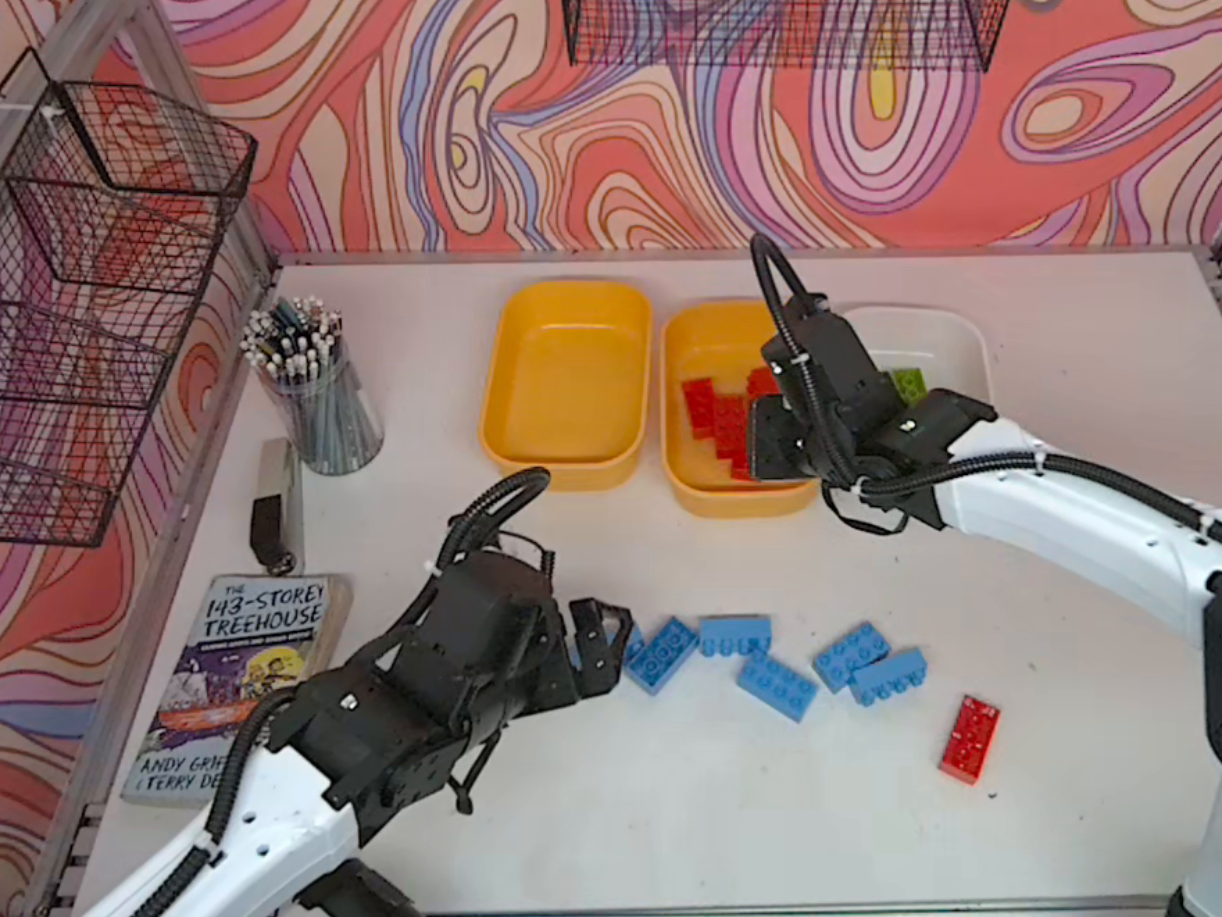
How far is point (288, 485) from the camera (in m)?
1.007
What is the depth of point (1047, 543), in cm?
58.1
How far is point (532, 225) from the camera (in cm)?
125.6
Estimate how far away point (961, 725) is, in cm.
86.2
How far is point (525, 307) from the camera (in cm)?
112.0
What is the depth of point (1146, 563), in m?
0.521
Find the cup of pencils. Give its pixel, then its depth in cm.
(296, 349), 91.5 cm
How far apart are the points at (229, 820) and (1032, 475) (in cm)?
45.8
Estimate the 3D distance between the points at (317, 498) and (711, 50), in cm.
62.3
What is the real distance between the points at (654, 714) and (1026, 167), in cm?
75.2
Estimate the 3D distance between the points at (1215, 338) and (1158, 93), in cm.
29.2
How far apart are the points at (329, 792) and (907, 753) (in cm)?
51.3
